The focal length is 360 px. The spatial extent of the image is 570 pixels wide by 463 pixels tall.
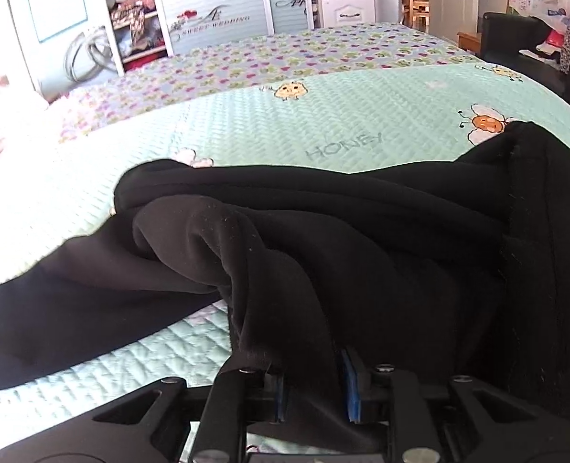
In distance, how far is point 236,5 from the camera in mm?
1842

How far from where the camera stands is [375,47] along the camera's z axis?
3.074 ft

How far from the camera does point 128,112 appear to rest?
80.4 centimetres

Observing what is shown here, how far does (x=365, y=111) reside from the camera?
1.847 feet

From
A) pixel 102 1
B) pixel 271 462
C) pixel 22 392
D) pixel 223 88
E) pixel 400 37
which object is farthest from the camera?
pixel 102 1

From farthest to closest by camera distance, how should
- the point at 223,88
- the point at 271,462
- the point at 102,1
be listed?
the point at 102,1, the point at 223,88, the point at 271,462

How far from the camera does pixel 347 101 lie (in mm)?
608

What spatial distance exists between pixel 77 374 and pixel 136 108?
2.420 ft

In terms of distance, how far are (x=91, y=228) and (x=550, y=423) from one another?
1.605 feet

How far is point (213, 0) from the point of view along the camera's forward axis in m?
1.804

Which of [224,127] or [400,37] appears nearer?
[224,127]

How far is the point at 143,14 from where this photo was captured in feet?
6.044

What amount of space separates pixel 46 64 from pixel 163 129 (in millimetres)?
2122

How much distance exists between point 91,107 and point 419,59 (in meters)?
0.978

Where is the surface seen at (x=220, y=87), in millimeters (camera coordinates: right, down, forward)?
(-161, -354, 807)

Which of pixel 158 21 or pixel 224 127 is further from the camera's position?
pixel 158 21

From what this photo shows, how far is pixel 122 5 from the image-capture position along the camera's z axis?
5.924ft

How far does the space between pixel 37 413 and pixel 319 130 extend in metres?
0.513

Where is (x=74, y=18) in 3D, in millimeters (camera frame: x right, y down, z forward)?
(-1399, -1430, 1699)

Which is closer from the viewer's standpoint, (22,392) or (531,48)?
(22,392)

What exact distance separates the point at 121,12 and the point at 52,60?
58.2 centimetres

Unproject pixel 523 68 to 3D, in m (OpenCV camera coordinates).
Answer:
(0.972, -0.720, 1.121)

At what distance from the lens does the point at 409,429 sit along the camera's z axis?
62 mm
